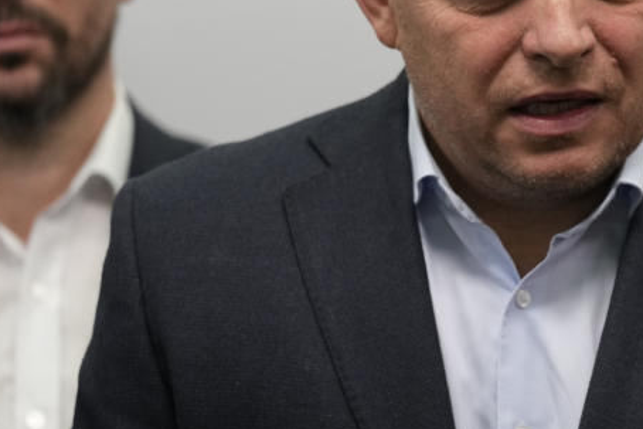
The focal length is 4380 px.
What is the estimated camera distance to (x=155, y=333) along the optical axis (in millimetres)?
5394

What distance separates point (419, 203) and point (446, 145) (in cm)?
10

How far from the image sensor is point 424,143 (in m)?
5.58

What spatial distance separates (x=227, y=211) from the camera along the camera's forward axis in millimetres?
5538

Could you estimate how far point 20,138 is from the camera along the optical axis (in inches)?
303

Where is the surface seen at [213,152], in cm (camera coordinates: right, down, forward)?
(-14, -8, 576)

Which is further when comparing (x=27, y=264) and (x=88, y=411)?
(x=27, y=264)

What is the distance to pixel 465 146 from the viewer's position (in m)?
5.38

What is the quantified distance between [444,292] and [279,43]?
344 centimetres

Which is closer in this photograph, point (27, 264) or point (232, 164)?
point (232, 164)

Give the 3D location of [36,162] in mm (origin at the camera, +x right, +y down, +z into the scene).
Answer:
(-502, -92, 7726)

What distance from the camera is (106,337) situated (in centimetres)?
546

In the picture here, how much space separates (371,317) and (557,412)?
0.84 ft

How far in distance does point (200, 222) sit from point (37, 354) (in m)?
1.78

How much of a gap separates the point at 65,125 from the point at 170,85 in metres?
1.26

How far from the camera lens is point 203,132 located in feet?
29.5

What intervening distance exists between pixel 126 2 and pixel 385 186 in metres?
2.84

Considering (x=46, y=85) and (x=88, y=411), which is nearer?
(x=88, y=411)

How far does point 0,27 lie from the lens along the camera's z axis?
7548 millimetres

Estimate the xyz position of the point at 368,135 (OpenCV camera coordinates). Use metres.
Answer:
(0.06, -0.10, 5.66)

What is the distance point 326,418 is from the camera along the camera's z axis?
522cm
